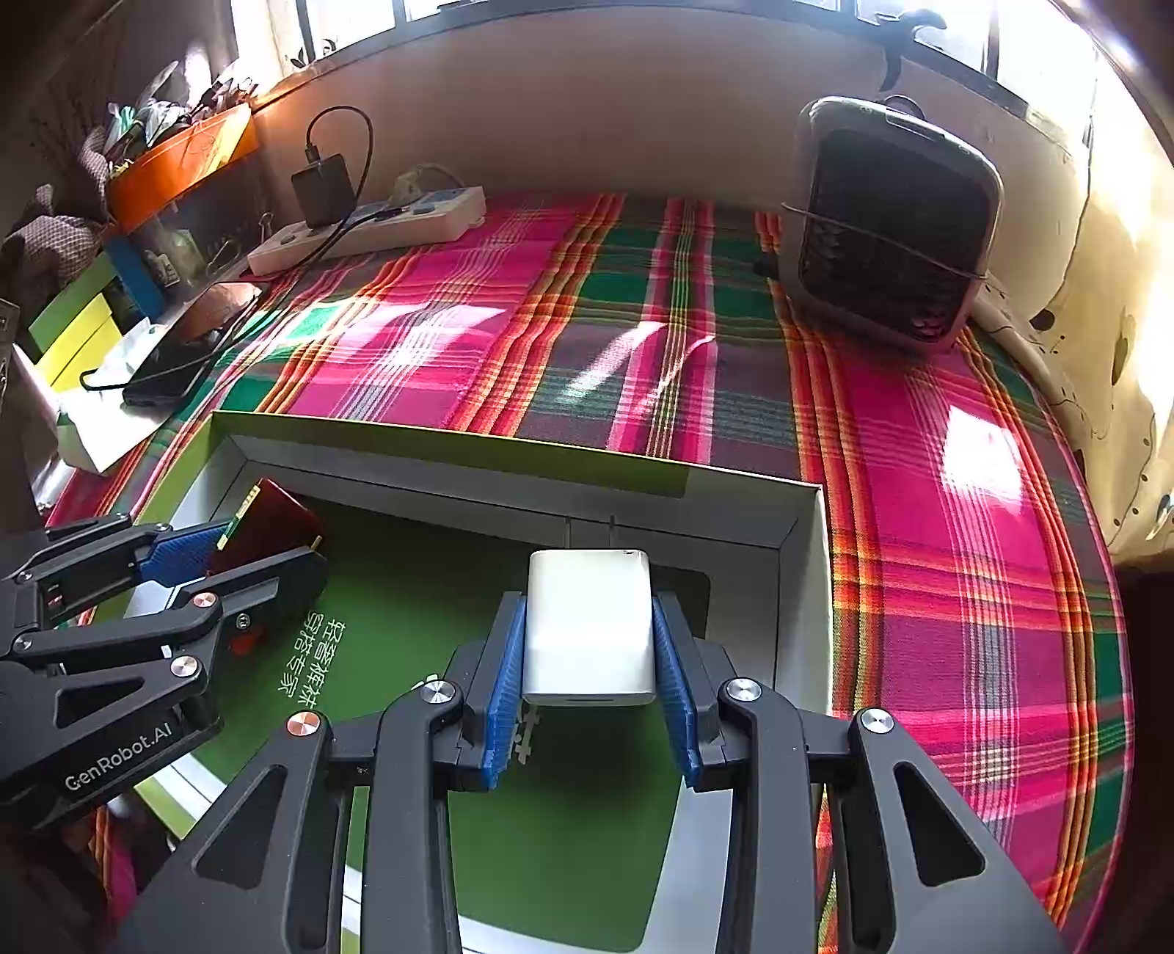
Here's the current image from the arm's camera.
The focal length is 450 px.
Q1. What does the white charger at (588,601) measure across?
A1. 3.0 cm.

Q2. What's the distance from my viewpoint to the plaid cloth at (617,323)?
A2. 21.7 cm.

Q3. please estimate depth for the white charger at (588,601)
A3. 11.1 cm.

